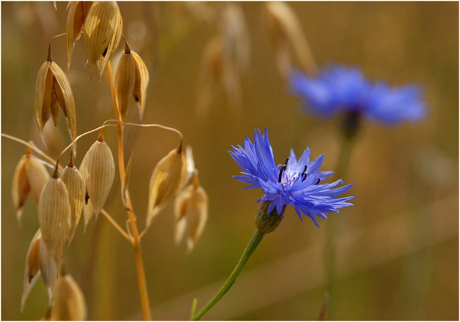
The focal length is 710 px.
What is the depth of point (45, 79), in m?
0.174
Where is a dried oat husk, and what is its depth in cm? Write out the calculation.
Position in the image: (54, 97)
Edges: (48, 47), (72, 138)
Size in pixels = √((72 − 48)² + (138 − 47)²) = 94 px
Actual size ≈ 2.3 cm
Distance = focal length × actual size / size in pixels = 710 × 2.3 / 94 = 17.4 cm
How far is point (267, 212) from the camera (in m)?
0.183
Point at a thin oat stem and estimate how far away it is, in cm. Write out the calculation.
Position in the image: (116, 225)
Edges: (101, 210), (132, 242)
Size in pixels = √((132 − 101)² + (242 − 210)²) = 45 px
Actual size ≈ 1.1 cm
Distance = focal length × actual size / size in pixels = 710 × 1.1 / 45 = 17.4 cm
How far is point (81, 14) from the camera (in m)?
0.172
